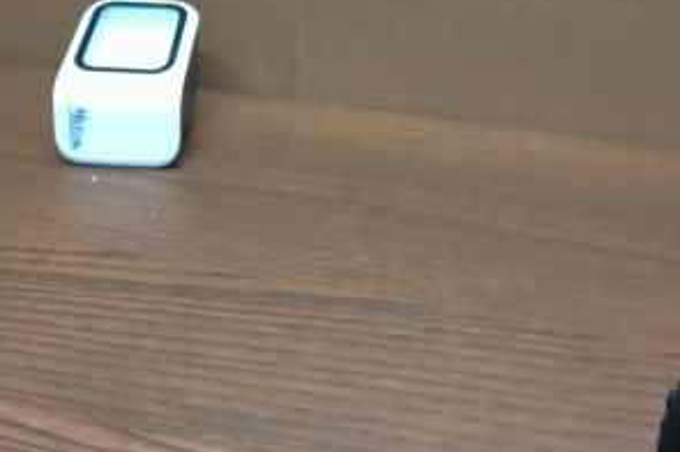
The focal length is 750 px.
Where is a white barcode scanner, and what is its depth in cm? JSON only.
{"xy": [125, 74], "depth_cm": 52.6}
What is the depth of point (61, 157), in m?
0.55
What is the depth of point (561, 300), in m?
0.41
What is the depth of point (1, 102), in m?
0.63
